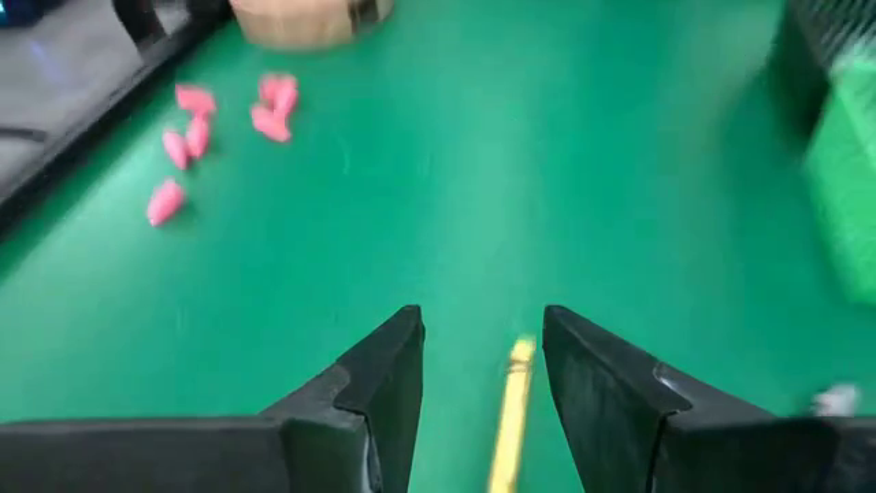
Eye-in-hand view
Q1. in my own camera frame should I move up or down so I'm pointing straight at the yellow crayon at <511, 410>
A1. down

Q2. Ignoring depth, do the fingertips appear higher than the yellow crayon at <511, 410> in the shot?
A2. yes

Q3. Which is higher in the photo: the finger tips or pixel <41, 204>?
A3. pixel <41, 204>

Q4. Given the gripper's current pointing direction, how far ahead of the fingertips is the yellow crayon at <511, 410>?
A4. 0.049 metres

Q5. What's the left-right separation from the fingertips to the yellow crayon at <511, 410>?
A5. 0.018 metres to the right

